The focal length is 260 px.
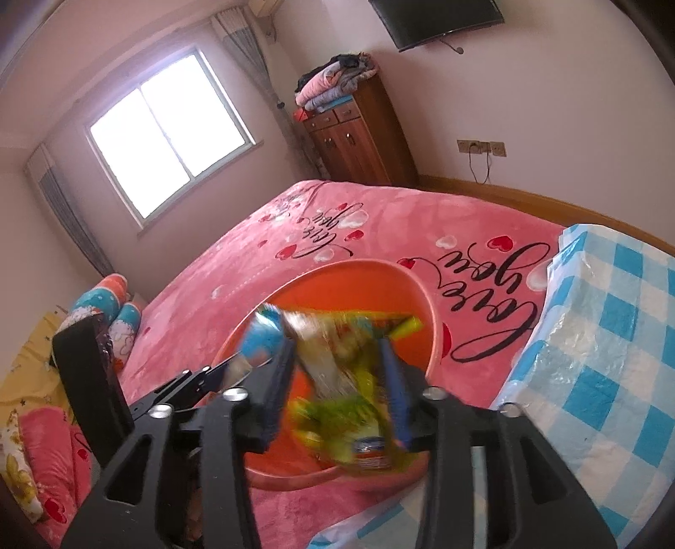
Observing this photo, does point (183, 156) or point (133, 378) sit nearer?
point (133, 378)

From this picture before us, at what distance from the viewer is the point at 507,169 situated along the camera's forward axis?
1220 mm

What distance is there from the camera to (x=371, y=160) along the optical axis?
1.822 meters

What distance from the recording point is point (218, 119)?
6.679 ft

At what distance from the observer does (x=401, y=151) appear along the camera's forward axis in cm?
178.6

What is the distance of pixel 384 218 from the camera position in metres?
0.752

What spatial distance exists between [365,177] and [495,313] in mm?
1896

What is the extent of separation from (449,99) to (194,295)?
176.6 cm

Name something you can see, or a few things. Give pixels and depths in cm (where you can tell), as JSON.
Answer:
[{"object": "blurred yellow-green snack packet", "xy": [346, 389], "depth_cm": 10.7}, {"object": "basin", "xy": [422, 304], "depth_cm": 19.1}, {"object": "window", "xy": [169, 127]}]

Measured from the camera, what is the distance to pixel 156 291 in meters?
2.196

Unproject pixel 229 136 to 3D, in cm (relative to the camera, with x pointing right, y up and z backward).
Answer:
(-111.5, 144.5, -216.5)

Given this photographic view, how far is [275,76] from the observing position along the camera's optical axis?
1.982 m

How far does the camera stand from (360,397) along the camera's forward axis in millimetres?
106

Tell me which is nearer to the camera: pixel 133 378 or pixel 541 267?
pixel 541 267

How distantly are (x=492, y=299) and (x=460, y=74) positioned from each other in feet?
4.497

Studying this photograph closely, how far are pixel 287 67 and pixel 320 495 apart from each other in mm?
3087

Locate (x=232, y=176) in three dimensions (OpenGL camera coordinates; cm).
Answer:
(-105.2, 100.8, -225.8)

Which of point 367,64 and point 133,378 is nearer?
point 133,378
